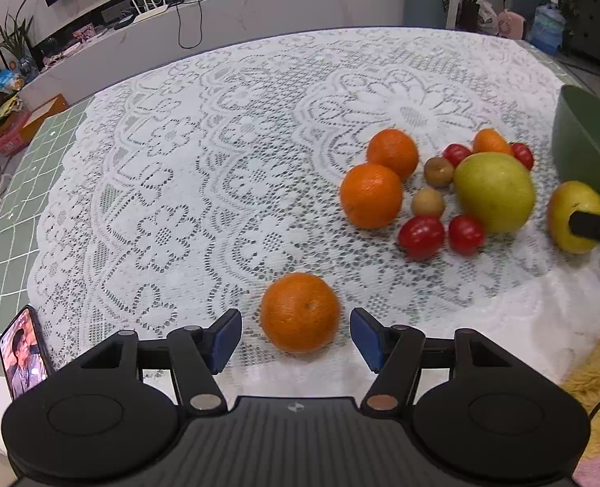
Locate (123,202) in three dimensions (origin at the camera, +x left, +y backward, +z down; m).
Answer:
(0.177, -0.264, -0.042)

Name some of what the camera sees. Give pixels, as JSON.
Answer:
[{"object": "green grid mat", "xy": [19, 199]}]

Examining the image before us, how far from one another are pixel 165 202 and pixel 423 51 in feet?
1.443

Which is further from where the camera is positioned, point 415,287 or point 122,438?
point 415,287

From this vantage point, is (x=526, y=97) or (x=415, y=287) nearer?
(x=415, y=287)

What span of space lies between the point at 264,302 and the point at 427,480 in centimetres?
14.0

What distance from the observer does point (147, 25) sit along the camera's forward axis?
1.115m

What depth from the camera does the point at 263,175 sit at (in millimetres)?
261

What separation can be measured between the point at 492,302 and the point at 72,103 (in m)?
2.140

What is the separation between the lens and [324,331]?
163mm

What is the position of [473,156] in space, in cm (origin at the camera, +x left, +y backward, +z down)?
(-13.1, -19.3, -6.5)

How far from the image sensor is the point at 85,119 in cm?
37.6

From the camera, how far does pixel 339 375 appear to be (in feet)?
0.572

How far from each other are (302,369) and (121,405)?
140 millimetres

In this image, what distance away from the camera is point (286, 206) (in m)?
0.241

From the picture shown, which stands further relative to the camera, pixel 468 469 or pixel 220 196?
pixel 220 196

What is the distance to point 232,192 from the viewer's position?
255mm

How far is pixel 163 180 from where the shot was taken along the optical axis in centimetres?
27.1
